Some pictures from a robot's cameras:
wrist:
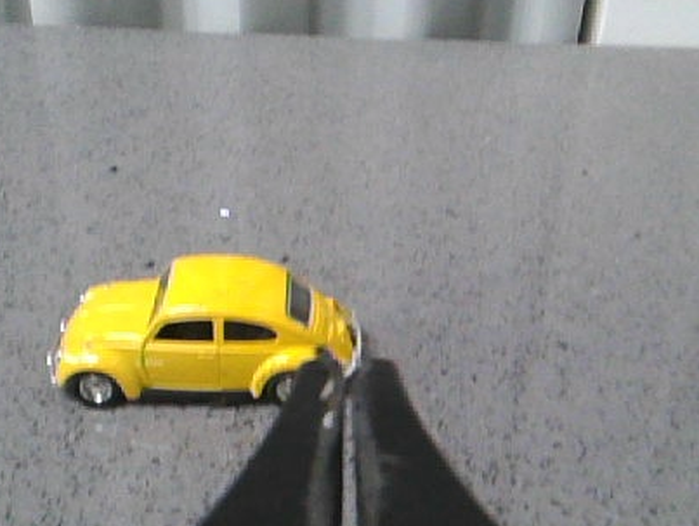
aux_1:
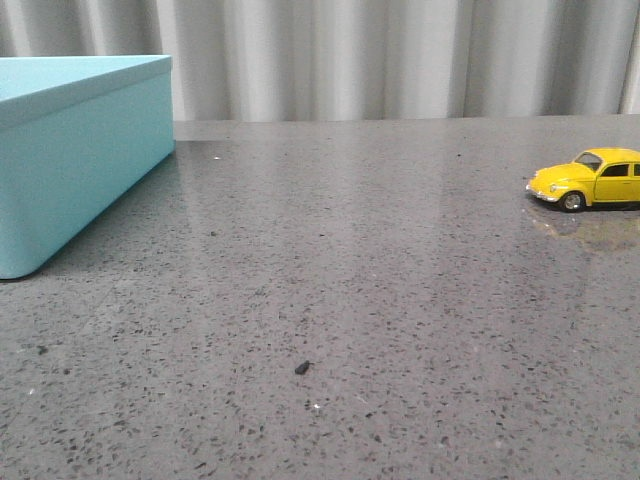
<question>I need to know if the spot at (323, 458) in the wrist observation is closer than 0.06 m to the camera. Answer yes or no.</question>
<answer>no</answer>
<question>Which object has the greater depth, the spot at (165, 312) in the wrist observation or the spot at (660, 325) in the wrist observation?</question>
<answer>spot at (660, 325) in the wrist observation</answer>
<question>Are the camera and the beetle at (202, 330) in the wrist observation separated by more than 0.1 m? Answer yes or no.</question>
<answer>yes</answer>
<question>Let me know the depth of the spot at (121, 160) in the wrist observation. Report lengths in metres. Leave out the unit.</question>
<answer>0.454</answer>
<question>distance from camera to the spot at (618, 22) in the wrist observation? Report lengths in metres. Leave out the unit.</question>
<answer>0.610</answer>
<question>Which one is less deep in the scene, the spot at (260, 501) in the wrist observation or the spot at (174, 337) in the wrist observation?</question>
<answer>spot at (260, 501) in the wrist observation</answer>
